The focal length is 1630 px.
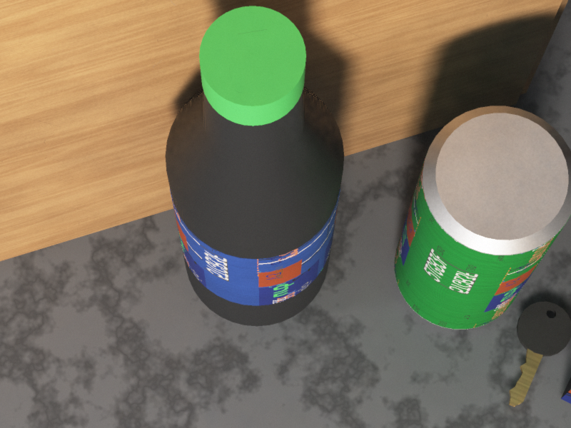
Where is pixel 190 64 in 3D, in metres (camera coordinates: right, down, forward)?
(-0.031, -0.049, 0.533)

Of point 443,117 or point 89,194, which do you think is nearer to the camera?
point 89,194

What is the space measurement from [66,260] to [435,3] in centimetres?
21.1

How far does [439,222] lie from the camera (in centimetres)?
54.8

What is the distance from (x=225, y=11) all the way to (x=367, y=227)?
0.202 meters

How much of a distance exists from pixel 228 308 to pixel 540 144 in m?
0.158

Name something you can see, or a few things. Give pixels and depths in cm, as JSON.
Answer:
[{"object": "bottle", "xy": [255, 172], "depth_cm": 50.6}, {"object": "key", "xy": [539, 342], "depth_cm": 66.7}]

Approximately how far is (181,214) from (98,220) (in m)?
0.118

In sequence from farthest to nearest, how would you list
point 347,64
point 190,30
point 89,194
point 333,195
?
1. point 89,194
2. point 347,64
3. point 333,195
4. point 190,30

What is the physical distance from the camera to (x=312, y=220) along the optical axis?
53.9 cm

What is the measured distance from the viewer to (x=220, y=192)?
51.9 centimetres

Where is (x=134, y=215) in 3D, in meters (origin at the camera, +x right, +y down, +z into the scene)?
(-0.063, 0.000, 0.675)

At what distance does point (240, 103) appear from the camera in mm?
452

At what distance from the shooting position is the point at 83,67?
506mm

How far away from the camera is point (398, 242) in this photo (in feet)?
2.170

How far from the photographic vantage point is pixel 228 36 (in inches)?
18.02

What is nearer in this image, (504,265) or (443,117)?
(504,265)

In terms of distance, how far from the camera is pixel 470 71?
635 millimetres
